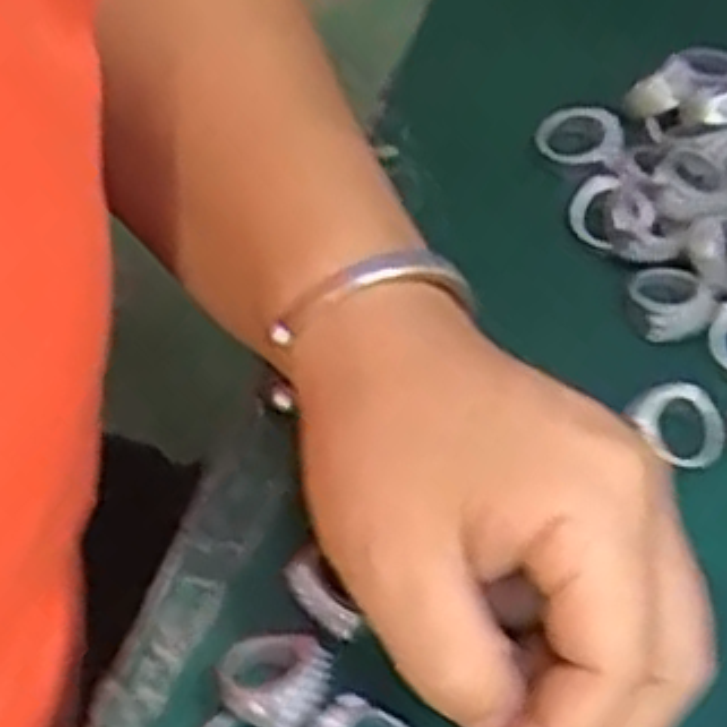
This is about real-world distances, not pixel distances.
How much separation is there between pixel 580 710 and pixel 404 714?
0.05 metres

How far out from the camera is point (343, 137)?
0.33 metres

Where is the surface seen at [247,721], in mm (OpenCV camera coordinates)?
(-25, 78, 279)

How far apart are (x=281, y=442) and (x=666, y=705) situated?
115 mm

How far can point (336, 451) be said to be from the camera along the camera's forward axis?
28.1 cm

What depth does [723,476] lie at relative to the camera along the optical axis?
1.100 ft

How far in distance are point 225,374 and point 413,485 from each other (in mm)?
249

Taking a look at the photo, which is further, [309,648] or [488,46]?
[488,46]

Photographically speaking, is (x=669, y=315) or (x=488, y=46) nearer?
(x=669, y=315)

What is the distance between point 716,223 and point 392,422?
146 millimetres

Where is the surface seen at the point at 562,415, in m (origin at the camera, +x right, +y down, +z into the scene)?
(0.041, 0.011, 0.264)

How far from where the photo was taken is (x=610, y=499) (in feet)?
0.81

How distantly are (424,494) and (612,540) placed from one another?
1.58 inches

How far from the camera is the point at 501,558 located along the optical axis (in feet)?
0.86

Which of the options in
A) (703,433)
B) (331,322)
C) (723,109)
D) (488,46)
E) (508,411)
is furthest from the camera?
(488,46)

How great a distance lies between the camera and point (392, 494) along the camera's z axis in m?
0.27

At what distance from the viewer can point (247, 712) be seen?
277 millimetres

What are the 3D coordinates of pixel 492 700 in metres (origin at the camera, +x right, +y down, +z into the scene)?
(0.027, 0.071, 0.266)

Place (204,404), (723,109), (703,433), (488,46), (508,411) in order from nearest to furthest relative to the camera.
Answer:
(508,411), (703,433), (723,109), (204,404), (488,46)

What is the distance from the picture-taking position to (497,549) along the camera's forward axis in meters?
0.26

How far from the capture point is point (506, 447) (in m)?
0.26

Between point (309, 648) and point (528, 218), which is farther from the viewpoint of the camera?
point (528, 218)

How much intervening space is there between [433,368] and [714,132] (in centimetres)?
16.2
